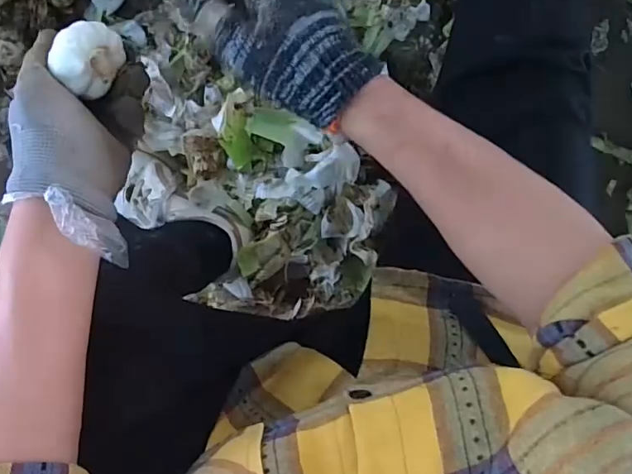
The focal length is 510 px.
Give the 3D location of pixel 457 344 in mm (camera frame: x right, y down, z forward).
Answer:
(105, 76, 357)

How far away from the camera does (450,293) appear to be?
396 millimetres

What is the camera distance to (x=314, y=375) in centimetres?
34.5

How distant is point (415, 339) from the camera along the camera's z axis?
1.176ft

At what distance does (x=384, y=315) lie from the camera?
37.6 cm

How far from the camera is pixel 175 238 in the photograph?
476 millimetres

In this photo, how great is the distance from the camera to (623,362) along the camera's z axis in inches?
8.65

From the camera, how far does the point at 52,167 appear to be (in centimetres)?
23.6

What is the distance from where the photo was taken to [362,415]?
0.857ft

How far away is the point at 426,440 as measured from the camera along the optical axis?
0.234 metres
